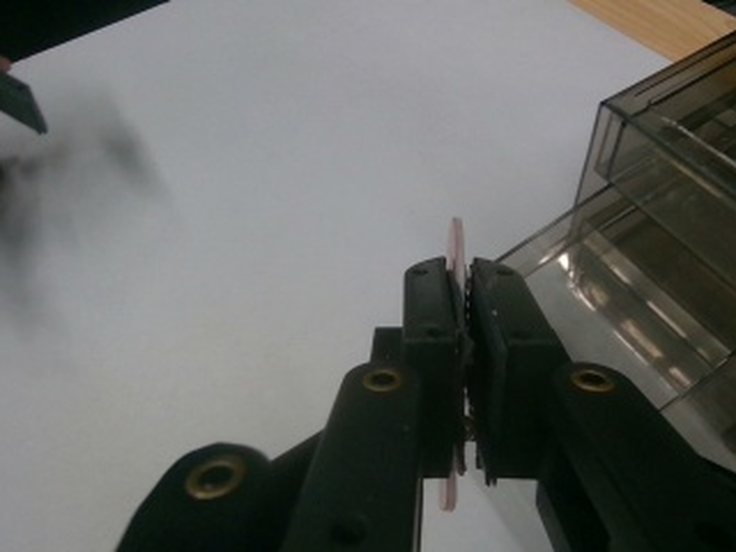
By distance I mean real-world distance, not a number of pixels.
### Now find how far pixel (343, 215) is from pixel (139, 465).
Estimated: 16.1cm.

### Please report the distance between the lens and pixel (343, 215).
It's about 28.9cm away.

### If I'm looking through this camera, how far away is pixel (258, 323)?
That's 26.1cm.

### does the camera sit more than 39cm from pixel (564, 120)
nope

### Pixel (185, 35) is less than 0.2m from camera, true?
nope

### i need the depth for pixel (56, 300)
About 29.5cm.

